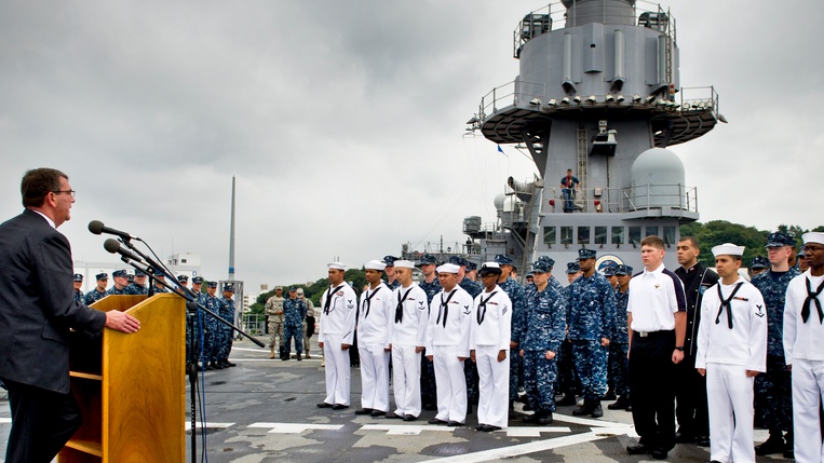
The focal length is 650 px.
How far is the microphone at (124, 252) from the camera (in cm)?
346.5
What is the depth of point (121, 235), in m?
3.48
